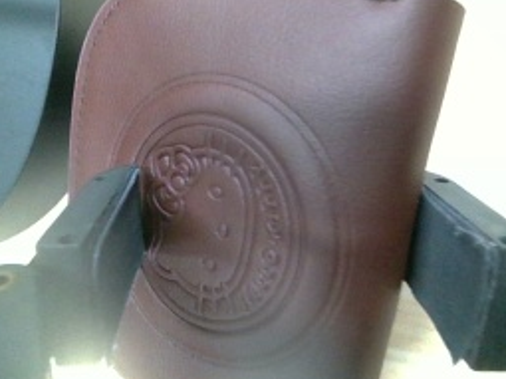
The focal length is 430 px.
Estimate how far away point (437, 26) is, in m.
0.067
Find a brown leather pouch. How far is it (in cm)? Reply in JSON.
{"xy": [260, 80], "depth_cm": 7.7}
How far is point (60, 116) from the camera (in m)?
0.120
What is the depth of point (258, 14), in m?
0.077
